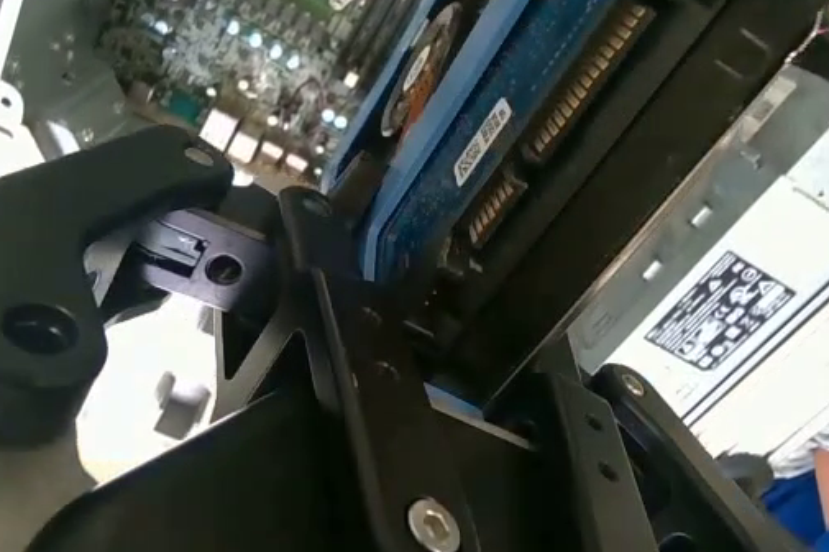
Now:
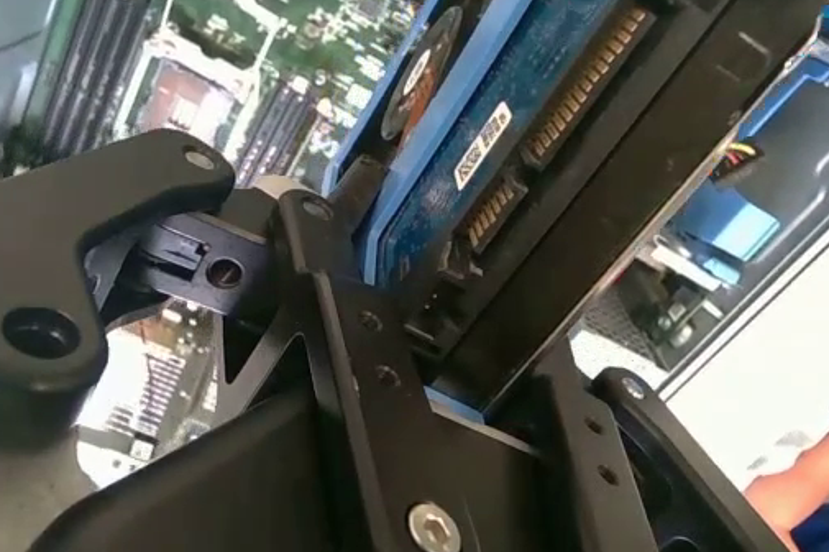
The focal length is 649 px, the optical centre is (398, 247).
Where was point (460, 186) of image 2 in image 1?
moved
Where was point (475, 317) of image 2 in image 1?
moved
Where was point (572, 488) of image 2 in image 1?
on the gripper
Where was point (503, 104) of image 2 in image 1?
moved
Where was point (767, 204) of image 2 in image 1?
out of view
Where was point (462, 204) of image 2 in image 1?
moved
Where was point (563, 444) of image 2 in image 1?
on the gripper
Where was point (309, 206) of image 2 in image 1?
on the gripper
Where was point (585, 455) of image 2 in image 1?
on the gripper
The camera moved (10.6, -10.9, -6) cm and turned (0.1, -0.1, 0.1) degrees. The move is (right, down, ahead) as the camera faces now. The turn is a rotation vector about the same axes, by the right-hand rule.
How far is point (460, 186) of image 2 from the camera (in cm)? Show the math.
Same point in image 1: it moved, so can't triangulate
Estimated depth ~ 10.5 cm
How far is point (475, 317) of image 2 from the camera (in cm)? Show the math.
Same point in image 1: it moved, so can't triangulate
Estimated depth ~ 9.9 cm
